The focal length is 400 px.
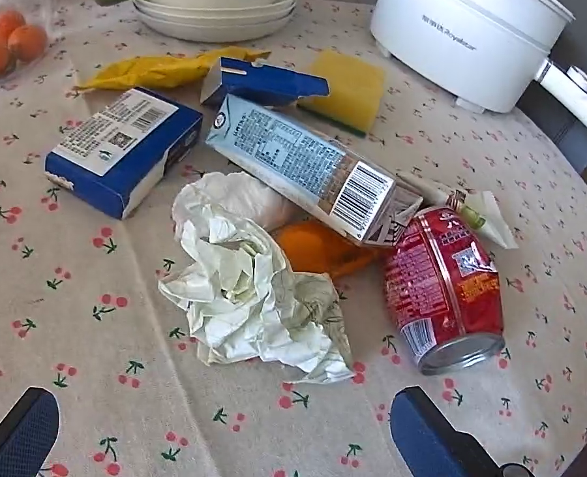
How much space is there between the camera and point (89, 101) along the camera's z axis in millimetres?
265

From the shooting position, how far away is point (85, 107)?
0.852 feet

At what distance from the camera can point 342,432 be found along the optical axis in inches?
6.97

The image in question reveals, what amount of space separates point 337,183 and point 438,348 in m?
0.10

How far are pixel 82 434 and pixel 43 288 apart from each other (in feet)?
0.26

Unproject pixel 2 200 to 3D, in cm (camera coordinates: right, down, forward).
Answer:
(-17.5, -2.8, 19.7)

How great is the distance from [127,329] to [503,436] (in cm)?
21.8

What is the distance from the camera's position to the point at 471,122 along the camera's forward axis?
1.343 ft

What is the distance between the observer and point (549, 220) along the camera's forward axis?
339 mm

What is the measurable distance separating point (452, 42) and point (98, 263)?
40.4 centimetres

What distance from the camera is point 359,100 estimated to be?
0.966 ft

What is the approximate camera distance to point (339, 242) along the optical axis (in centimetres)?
20.6

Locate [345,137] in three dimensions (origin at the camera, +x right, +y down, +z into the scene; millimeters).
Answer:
(42, -79, 306)

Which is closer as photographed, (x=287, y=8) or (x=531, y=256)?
(x=531, y=256)

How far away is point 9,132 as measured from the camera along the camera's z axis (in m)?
0.23

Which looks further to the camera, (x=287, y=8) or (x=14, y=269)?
(x=287, y=8)

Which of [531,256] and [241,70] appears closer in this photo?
[241,70]

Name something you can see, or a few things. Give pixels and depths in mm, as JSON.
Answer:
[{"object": "milk carton", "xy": [304, 162], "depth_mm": 196}, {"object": "white electric pot", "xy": [467, 19], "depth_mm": 350}, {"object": "blue box", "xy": [124, 149], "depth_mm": 212}, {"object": "red can", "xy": [443, 286], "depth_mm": 198}, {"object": "orange wrapper", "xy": [317, 246], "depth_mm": 196}, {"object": "yellow sponge", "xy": [344, 86], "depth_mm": 301}]
